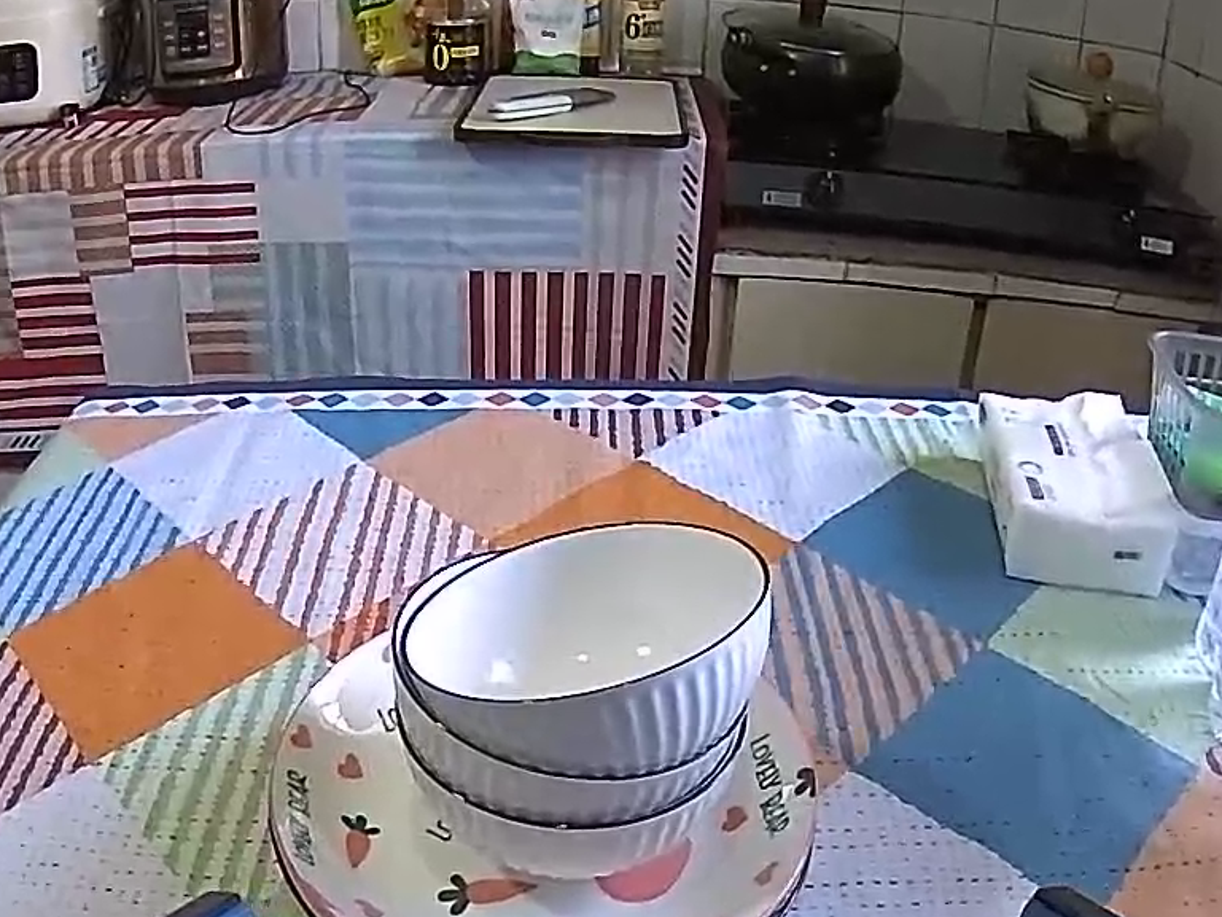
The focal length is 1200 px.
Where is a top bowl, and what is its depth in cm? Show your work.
Pixel: (540, 640)
Opposite edges: (395, 650), (766, 650)
Span in pixels = 766 − 395 = 371 px
True span ≈ 11.8 cm
Depth = focal length × true span / span in pixels = 1200 × 11.8 / 371 = 38.2 cm
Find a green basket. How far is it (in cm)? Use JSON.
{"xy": [1211, 460], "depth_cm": 57.1}
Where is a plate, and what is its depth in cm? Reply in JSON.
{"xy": [373, 863], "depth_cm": 41.8}
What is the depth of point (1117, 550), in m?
0.605
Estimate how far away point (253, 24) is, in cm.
144.7
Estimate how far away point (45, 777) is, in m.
0.483
